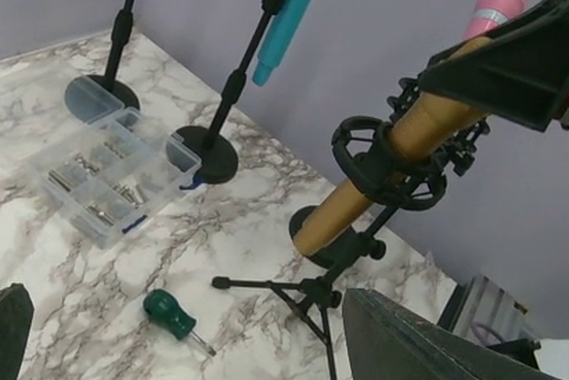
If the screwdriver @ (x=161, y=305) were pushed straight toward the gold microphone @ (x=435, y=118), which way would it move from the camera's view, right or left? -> right
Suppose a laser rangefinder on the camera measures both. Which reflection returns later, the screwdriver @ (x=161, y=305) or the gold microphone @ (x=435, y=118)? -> the screwdriver
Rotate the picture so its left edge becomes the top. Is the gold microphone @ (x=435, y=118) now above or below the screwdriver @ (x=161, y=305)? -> below
